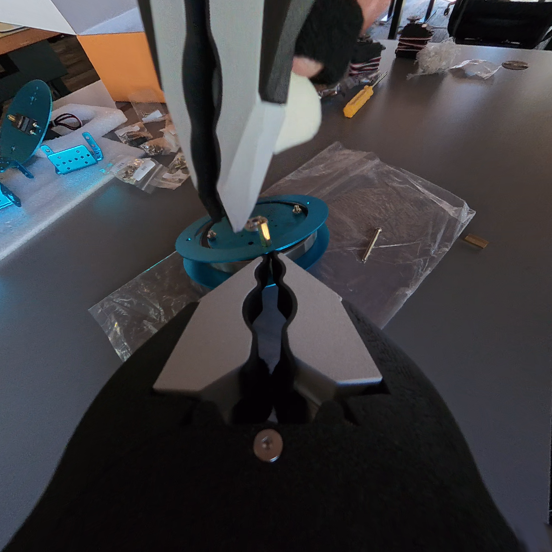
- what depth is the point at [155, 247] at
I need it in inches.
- 9.0 in
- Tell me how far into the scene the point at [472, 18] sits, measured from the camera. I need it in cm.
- 145.6 cm
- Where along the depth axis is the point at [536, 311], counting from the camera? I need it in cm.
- 17.2 cm
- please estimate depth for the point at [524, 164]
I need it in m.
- 0.256 m
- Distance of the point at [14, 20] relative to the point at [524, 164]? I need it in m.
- 0.722 m
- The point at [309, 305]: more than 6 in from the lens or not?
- no
